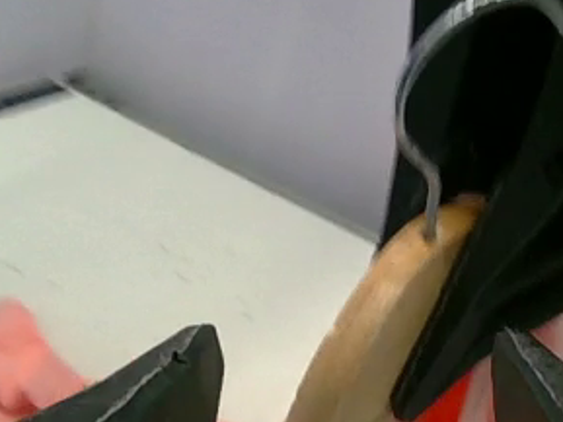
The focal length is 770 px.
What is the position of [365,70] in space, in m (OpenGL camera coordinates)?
(0.091, 0.149, -0.824)

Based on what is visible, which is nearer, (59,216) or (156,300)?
(156,300)

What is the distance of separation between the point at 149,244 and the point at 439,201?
538 mm

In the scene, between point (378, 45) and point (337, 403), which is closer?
point (337, 403)

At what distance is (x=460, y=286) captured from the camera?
0.643 ft

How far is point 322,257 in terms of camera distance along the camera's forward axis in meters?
0.765

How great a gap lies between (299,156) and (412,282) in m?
0.712

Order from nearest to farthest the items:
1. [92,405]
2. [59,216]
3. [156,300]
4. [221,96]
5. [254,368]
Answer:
[92,405] < [254,368] < [156,300] < [59,216] < [221,96]

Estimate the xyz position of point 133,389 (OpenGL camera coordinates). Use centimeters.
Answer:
(-2.1, -2.5, -11.0)

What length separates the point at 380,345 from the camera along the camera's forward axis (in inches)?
7.57

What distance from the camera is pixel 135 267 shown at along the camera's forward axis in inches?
26.91

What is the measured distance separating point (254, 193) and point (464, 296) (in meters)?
0.650

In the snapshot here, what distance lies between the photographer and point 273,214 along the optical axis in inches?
31.86

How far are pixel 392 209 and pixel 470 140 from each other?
0.101ft

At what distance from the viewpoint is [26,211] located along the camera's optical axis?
0.717 metres

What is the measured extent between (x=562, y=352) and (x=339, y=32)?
0.642 metres

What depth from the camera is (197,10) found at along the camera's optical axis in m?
0.913

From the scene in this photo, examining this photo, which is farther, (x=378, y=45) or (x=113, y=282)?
(x=378, y=45)

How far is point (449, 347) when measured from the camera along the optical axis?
0.198m

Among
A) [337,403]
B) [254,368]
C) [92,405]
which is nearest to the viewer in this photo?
[92,405]

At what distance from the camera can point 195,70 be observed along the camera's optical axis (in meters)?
0.942

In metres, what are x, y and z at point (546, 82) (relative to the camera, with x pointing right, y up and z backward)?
(0.063, 0.031, -0.178)

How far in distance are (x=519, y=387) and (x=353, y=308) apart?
8.3 cm
